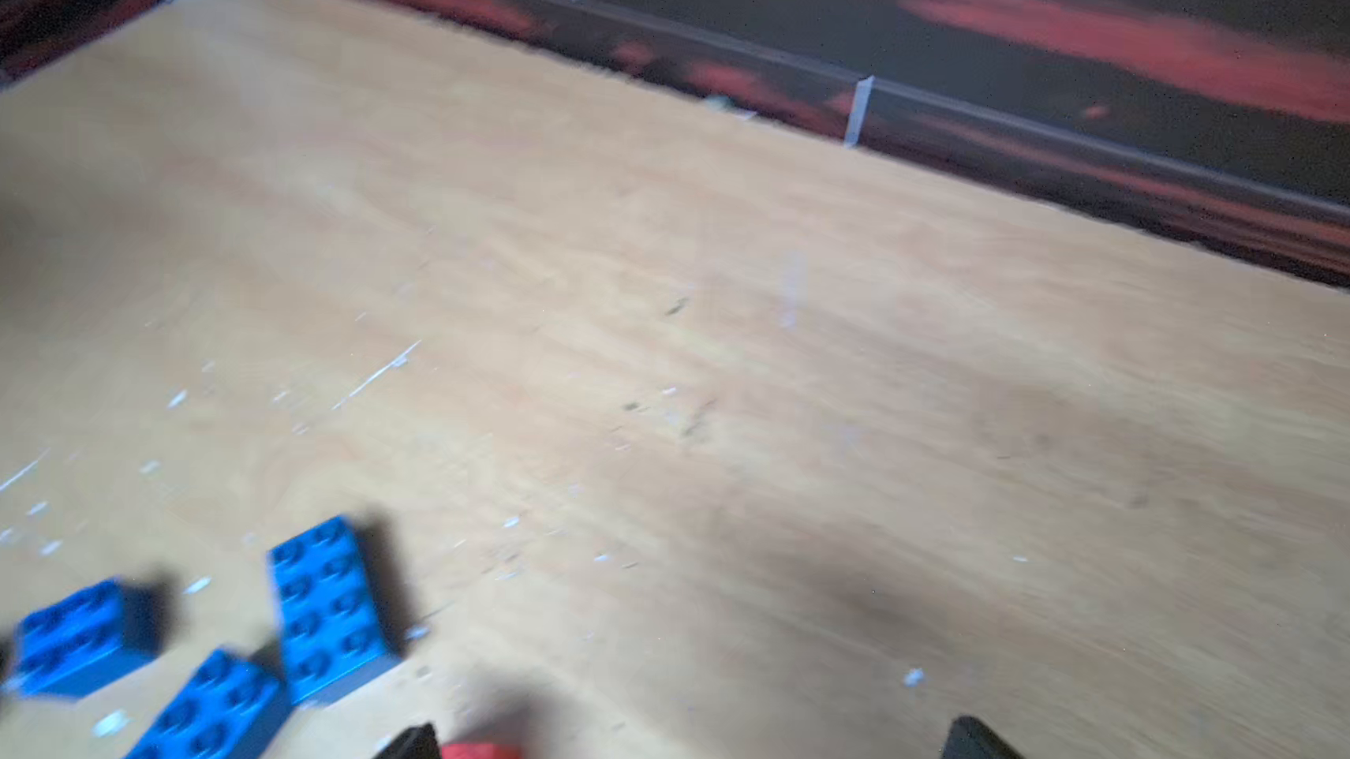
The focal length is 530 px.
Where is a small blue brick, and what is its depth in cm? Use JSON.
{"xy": [84, 634], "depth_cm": 20.3}
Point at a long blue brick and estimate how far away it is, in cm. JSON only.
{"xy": [329, 607], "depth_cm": 20.4}
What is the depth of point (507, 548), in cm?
24.0
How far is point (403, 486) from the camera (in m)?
0.255
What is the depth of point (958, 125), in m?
0.335
